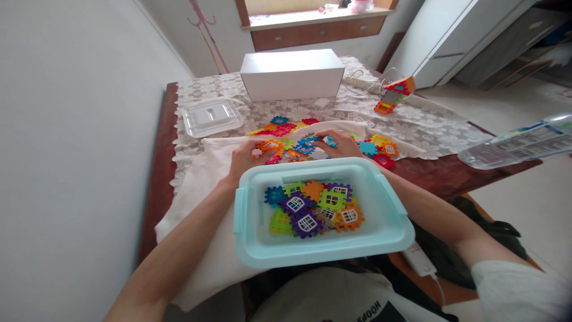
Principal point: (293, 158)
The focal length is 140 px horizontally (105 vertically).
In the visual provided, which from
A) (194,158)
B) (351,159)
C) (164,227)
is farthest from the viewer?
(194,158)

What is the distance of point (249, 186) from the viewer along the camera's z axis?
243 millimetres

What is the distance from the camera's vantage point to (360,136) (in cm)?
43.3

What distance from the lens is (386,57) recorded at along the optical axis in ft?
6.50

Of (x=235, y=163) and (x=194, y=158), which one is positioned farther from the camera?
(x=194, y=158)

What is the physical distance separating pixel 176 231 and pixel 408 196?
0.44m

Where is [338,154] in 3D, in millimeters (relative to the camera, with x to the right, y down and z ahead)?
(100, -13, 314)

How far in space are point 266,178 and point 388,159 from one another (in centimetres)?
34.0

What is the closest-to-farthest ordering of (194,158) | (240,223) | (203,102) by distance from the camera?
(240,223) → (194,158) → (203,102)

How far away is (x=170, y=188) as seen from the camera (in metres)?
0.37

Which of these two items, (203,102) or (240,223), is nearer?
(240,223)

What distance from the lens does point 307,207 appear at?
29.5cm

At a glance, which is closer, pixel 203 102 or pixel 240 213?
pixel 240 213

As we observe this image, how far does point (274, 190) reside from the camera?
34.2 centimetres

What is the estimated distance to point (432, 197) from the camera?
275 mm

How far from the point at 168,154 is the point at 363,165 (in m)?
0.54

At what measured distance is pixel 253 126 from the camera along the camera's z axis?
18.98 inches

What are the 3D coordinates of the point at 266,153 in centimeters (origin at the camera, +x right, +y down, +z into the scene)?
(-6.4, -1.4, 33.6)

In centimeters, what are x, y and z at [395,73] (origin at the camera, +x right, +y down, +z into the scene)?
(129.9, -143.1, 178.6)

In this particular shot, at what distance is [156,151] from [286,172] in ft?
1.49

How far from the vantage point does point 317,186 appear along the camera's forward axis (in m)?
0.32

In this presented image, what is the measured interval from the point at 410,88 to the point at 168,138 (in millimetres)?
783

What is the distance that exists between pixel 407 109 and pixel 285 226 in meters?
0.66
